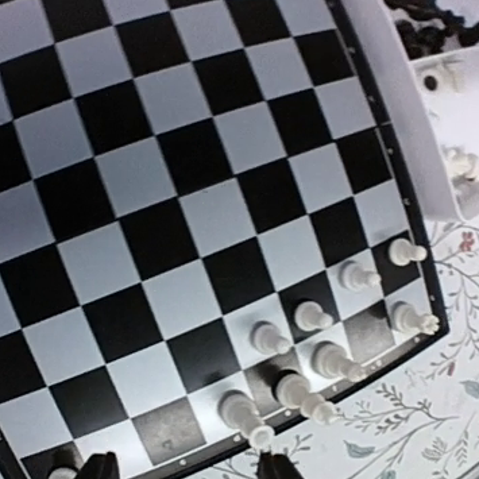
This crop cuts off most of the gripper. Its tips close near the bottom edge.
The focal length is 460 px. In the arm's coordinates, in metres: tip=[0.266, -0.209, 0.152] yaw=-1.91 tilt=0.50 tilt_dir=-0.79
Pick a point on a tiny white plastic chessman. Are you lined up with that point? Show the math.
Tiny white plastic chessman: at (309, 317)
Where the gripper would land: (129, 347)
Error right in the image ≈ 0.091 m
Error up in the image ≈ 0.012 m
Image right, in the arm's axes = (cos(yaw), sin(yaw)) = (cos(-1.91), sin(-1.91)) = (-0.333, -0.943)
Image up, in the arm's axes = (-sin(yaw), cos(yaw)) = (0.943, -0.333)
Move = error right * image right + error up * image up = 0.091 * (-0.333, -0.943) + 0.012 * (0.943, -0.333) = (-0.019, -0.090) m
Goal = tip + move = (0.266, -0.209) + (-0.019, -0.090) = (0.247, -0.299) m
Length of the move = sqrt((-0.019)^2 + (-0.090)^2) = 0.092 m
Lined up (within 0.02 m)? 0.092 >= 0.02, so no
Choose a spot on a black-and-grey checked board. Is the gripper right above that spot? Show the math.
Black-and-grey checked board: at (135, 146)
Where the gripper would land: (129, 347)
Error right in the image ≈ 0.003 m
Error up in the image ≈ 0.097 m
Image right, in the arm's axes = (cos(yaw), sin(yaw)) = (cos(-1.91), sin(-1.91)) = (-0.333, -0.943)
Image up, in the arm's axes = (-sin(yaw), cos(yaw)) = (0.943, -0.333)
Move = error right * image right + error up * image up = 0.003 * (-0.333, -0.943) + 0.097 * (0.943, -0.333) = (0.090, -0.035) m
Goal = tip + move = (0.266, -0.209) + (0.090, -0.035) = (0.356, -0.244) m
Length of the move = sqrt(0.090^2 + (-0.035)^2) = 0.097 m
Lined up (within 0.02 m)? 0.097 >= 0.02, so no
